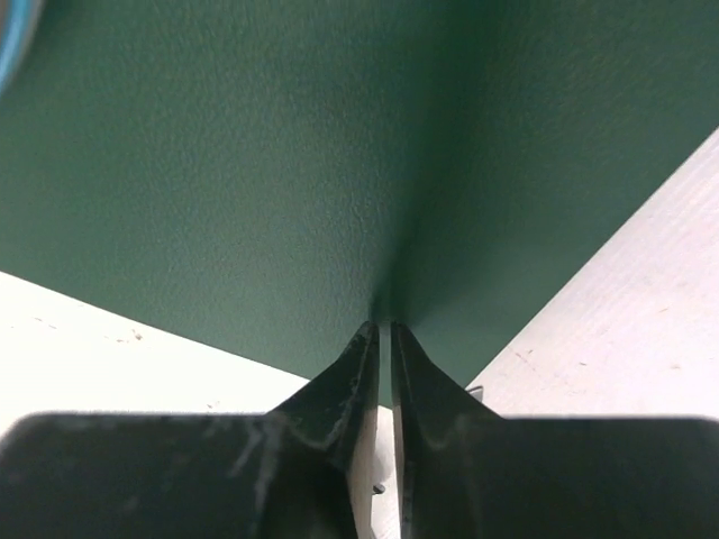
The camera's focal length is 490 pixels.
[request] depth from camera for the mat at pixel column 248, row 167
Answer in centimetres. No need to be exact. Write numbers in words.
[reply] Thirteen centimetres.
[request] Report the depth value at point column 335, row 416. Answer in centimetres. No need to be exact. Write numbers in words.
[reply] Eight centimetres.
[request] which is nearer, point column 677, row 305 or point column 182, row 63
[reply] Point column 182, row 63.
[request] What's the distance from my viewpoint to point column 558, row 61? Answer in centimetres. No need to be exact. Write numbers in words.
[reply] Ten centimetres.
